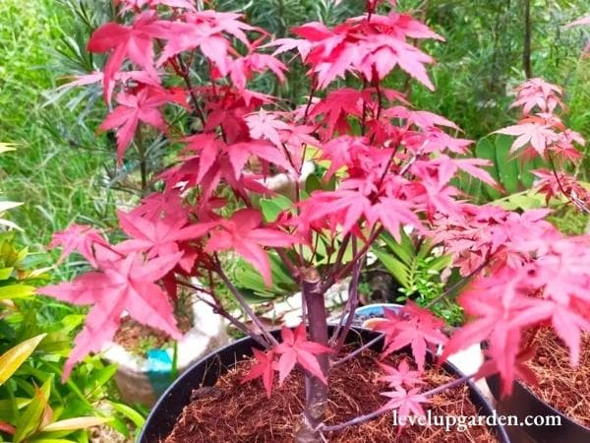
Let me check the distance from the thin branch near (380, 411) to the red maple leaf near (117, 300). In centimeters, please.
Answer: The distance from the thin branch near (380, 411) to the red maple leaf near (117, 300) is 20.8 cm.
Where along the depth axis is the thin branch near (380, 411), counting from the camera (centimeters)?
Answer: The camera sees the thin branch near (380, 411) at a depth of 61.1 cm.
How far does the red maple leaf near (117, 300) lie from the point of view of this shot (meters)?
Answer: The red maple leaf near (117, 300) has a depth from the camera of 0.490 m.
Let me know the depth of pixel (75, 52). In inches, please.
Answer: The range from the camera to pixel (75, 52) is 33.5 in.
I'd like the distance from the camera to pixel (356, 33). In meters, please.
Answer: Looking through the camera, pixel (356, 33) is about 0.546 m away.
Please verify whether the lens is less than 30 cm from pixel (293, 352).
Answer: no
